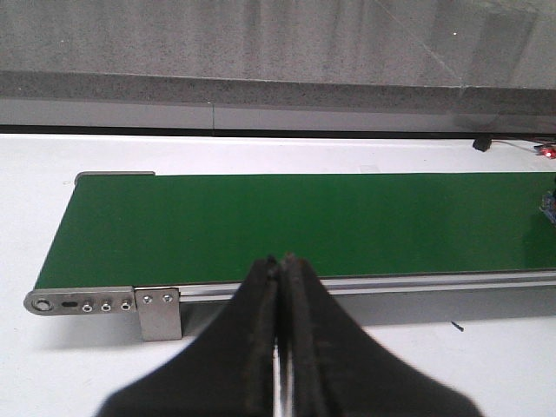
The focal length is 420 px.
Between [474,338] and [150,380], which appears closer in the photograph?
[150,380]

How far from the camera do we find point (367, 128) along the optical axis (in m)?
0.688

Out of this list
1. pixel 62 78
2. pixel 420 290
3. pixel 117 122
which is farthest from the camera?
pixel 117 122

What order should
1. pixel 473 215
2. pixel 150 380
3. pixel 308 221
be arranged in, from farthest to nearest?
pixel 473 215
pixel 308 221
pixel 150 380

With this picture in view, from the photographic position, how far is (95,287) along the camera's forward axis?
33.5 cm

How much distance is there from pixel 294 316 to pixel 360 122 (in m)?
0.616

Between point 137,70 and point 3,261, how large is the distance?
296mm

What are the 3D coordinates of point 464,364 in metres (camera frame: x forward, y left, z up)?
(0.386, -0.167, -0.157)

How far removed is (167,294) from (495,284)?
292mm

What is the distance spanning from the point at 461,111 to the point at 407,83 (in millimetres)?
107

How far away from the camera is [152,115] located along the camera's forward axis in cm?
63.1

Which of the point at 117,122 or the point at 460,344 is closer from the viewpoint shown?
the point at 460,344

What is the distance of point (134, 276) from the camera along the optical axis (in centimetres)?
34.8

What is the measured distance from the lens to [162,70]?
23.63 inches

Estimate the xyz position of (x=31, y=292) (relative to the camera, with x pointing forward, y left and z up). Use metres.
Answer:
(0.328, 0.189, -0.079)

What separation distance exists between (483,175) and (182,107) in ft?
1.362

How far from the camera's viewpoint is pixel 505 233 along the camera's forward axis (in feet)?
1.397

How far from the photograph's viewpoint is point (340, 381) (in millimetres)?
63

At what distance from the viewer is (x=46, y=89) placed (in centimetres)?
58.4

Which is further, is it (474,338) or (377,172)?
(377,172)

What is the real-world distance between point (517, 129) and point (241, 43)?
48.6cm

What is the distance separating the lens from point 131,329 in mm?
387

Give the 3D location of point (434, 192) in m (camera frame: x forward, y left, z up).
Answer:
(0.472, -0.172, -0.004)
